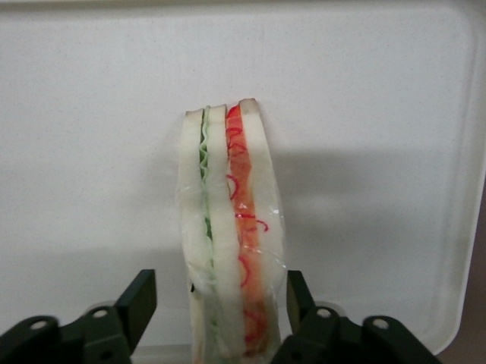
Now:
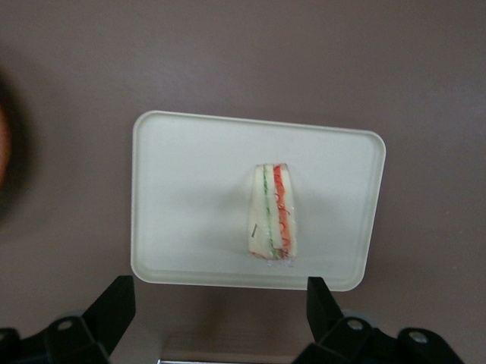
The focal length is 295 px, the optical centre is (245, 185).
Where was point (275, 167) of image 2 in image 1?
[229, 112]
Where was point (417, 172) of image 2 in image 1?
out of view
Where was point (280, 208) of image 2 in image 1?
[240, 217]
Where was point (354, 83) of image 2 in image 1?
out of view
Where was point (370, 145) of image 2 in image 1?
[464, 30]
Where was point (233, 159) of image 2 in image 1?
[130, 107]
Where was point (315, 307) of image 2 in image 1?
on the gripper
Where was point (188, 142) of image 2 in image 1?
[15, 78]
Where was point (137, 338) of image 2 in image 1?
out of view
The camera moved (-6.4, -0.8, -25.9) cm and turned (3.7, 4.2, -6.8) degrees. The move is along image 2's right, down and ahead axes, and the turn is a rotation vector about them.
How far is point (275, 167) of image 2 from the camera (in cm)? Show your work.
In image 1: (229, 112)
Lens distortion: small
Corrected for the turn = (229, 112) rotated by (-3.7, -4.2, 6.8) degrees = (215, 129)
Shift in x = 215 - 275 = -60 px
Pixels from centre = 215 - 245 = -30 px
Depth = (focal length * move right - pixels from centre * move ahead) / shift = (295 * (-6.4) - (-30) * (-25.9)) / (-60) = (-1888 - 777) / (-60) = -2665 / (-60) = 44.4 cm
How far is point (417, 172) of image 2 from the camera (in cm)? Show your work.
In image 1: out of view, so can't triangulate
Depth ≈ 47.1 cm
